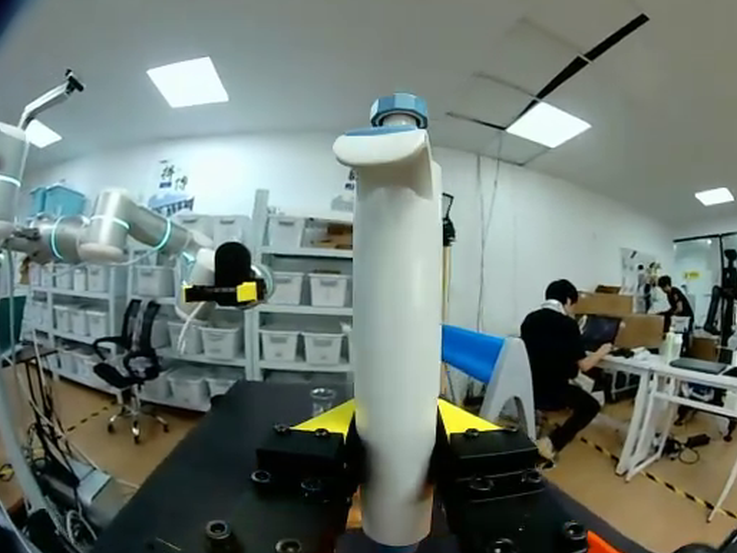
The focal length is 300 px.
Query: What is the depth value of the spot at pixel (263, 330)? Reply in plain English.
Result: It's about 2.08 m away.
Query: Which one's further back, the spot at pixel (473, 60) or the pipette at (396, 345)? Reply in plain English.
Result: My answer is the spot at pixel (473, 60).
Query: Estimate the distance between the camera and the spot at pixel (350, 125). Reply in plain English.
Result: Approximately 2.63 m.
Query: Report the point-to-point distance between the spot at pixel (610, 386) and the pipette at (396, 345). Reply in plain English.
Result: About 3.47 m apart.
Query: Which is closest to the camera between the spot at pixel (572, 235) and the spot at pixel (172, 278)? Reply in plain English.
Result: It looks like the spot at pixel (172, 278) is nearer.
